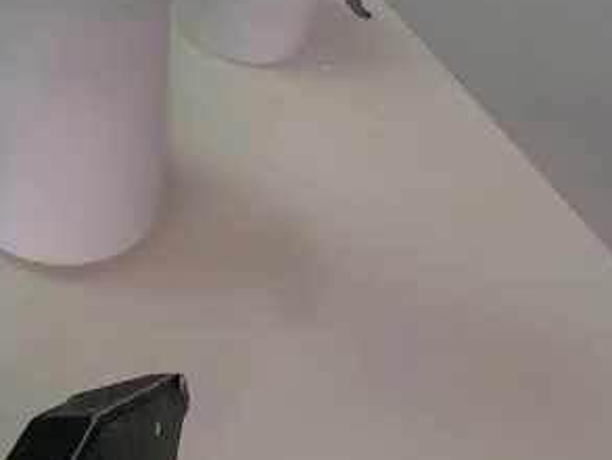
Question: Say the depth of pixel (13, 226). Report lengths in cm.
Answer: ~32.2 centimetres

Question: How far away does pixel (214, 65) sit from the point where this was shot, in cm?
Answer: ~45.9 centimetres

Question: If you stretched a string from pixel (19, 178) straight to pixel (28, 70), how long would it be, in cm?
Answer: ~4.8 centimetres

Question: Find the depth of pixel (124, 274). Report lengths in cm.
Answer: ~35.0 centimetres

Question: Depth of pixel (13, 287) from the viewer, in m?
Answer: ~0.333 metres

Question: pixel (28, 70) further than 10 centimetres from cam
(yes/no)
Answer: yes

